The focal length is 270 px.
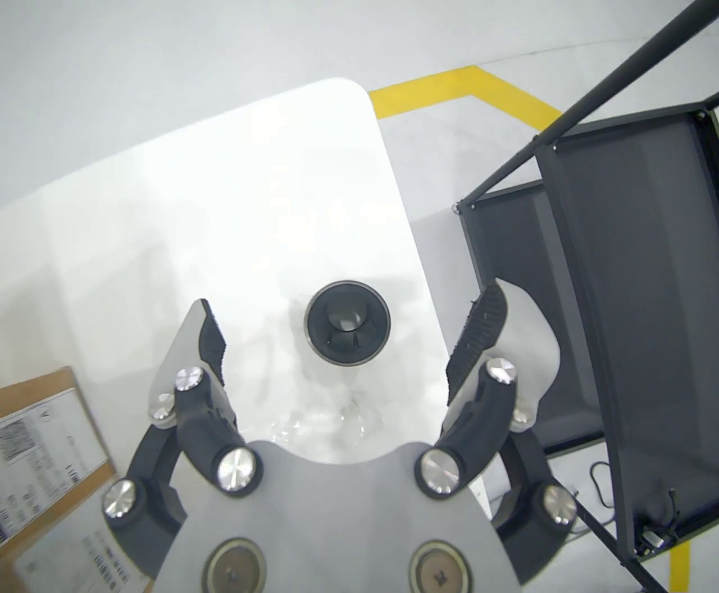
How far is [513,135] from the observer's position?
790 millimetres

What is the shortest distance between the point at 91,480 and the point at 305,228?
280mm

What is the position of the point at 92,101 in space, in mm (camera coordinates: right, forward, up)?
(-902, 866, 655)

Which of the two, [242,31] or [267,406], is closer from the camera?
[267,406]

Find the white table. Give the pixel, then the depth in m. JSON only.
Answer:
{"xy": [253, 196], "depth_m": 0.222}

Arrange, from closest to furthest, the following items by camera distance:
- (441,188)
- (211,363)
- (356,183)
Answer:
(211,363) < (356,183) < (441,188)

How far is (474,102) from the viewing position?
0.802 metres

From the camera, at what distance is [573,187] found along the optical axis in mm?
413

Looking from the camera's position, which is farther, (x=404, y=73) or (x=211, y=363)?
(x=404, y=73)

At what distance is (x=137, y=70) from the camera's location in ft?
2.830

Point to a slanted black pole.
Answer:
(607,83)

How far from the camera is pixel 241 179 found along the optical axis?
0.221m

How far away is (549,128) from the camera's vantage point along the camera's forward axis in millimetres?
395

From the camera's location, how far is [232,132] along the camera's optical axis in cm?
21.9

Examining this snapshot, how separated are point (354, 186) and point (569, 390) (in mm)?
918

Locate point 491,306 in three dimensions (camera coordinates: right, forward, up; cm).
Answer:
(5.0, 9.2, -0.7)

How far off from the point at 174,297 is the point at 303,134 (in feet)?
0.575

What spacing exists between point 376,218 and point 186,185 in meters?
0.161

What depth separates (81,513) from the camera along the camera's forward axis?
0.188 metres
